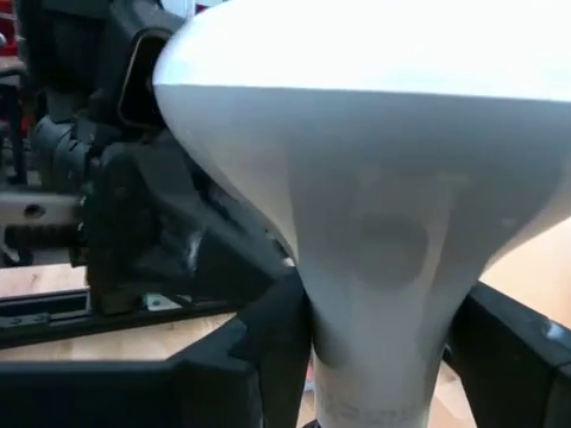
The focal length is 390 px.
Input: Homework: in the wrist camera image, how far above or below the gripper axis is the lightbulb at pixel (416, 126)? Answer in millimetres. Digits only. Use signs: + is down.
Output: -49
